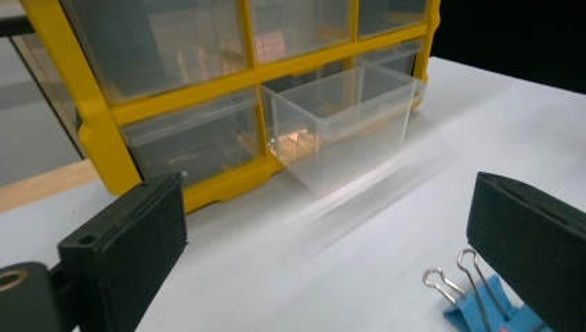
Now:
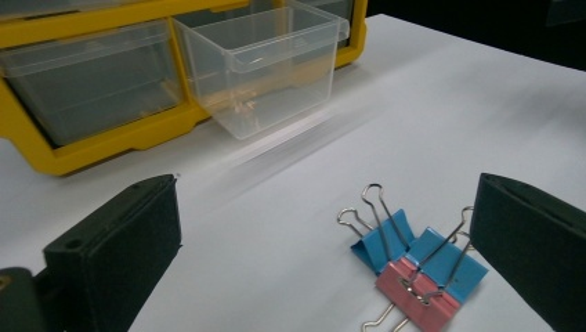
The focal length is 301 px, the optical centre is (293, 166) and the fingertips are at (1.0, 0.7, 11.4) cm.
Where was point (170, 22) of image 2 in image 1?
[258, 89]
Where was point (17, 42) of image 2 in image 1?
[141, 116]
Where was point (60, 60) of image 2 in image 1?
[170, 128]
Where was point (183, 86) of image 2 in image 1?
[262, 142]
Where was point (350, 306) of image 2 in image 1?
out of view
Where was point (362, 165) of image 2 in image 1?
[440, 221]
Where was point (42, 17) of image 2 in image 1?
[161, 94]
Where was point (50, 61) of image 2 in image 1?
[162, 130]
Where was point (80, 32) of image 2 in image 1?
[188, 103]
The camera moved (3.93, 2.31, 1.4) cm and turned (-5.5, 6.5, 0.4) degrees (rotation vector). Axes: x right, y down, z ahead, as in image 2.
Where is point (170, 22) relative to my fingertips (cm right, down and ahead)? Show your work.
Same point in image 1: (258, 89)
Lens distortion: small
With the camera's turn undone = (258, 89) rotated by (5.5, -6.5, -0.4) degrees = (220, 56)
Parallax in x = 220 − 170 = 50 px
Pixels from centre = 220 − 293 = -73 px
Depth = (focal length × move right − pixels from centre × move ahead) ÷ parallax = (301 × 3.93 − (-73) × 1.4) ÷ 50 = (1182.93 − (-102.2)) ÷ 50 = 1285.13 ÷ 50 = 25.7 cm
Right of the camera = (x − centre x) × depth ÷ focal length = (170 − 293) × 25.7 ÷ 301 = -10.5 cm
Down from the camera = (y − centre y) × depth ÷ focal length = (22 − 166) × 25.7 ÷ 301 = -12.3 cm
From the fingertips = (right, down, depth) − fingertips = (-10.5, -12.3, 25.7) − (1.0, 0.7, 11.4) = (-11.5, -13.0, 14.3) cm
Between the fingers? no
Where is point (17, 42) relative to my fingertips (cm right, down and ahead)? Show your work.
Same point in image 1: (141, 116)
Lens distortion: small
With the camera's turn undone = (141, 116) rotated by (5.5, -6.5, -0.4) degrees = (91, 82)
Parallax in x = 91 − 17 = 74 px
Pixels from centre = 91 − 293 = -202 px
Depth = (focal length × move right − pixels from centre × move ahead) ÷ parallax = (301 × 3.93 − (-202) × 1.4) ÷ 74 = (1182.93 − (-282.8)) ÷ 74 = 1465.73 ÷ 74 = 19.8 cm
Right of the camera ≈ -18.3 cm
Down from the camera ≈ -8.2 cm
From the fingertips = (right, down, depth) − fingertips = (-18.3, -8.2, 19.8) − (1.0, 0.7, 11.4) = (-19.3, -8.9, 8.4) cm
Between the fingers? no
